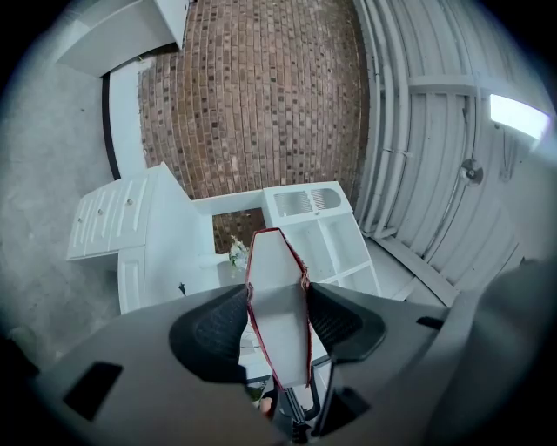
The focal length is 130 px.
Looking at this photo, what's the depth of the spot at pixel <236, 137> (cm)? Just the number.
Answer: 93.5
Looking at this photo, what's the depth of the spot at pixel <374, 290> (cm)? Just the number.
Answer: 81.3
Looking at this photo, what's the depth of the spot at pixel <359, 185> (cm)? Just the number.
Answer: 158.6
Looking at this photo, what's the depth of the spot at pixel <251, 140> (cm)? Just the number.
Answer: 98.3
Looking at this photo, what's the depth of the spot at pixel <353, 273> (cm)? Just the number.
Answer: 102.0
